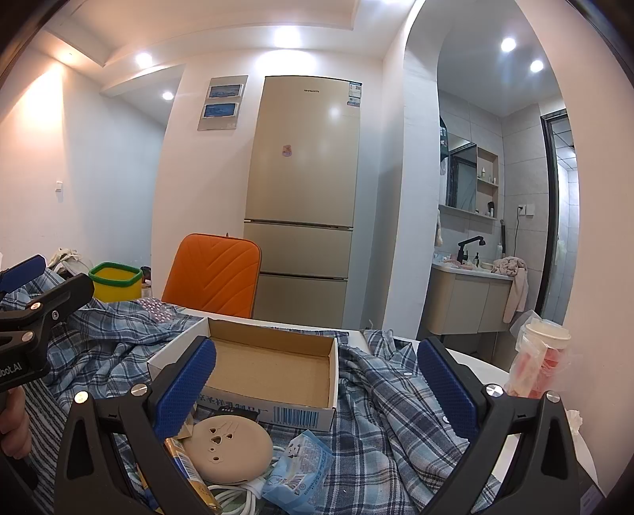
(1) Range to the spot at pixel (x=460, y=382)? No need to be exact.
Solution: Approx. 0.07 meters
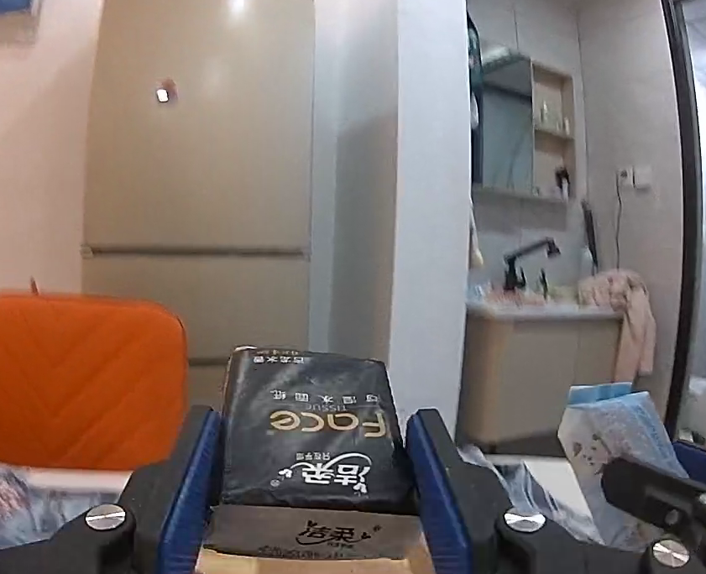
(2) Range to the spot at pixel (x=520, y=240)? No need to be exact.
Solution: Approx. 2.05 meters
